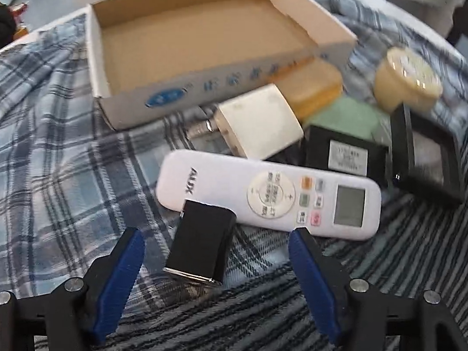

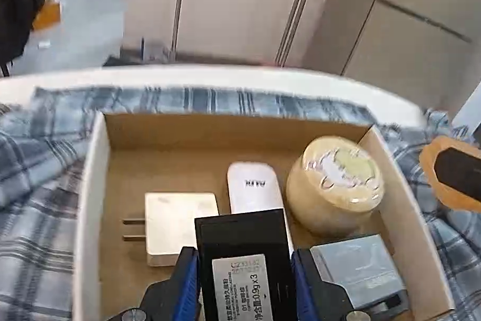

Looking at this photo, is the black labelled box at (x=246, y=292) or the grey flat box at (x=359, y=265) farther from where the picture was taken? The grey flat box.
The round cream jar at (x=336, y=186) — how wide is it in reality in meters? 0.068 m.
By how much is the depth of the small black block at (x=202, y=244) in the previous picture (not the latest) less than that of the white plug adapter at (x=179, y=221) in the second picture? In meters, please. 0.073 m.
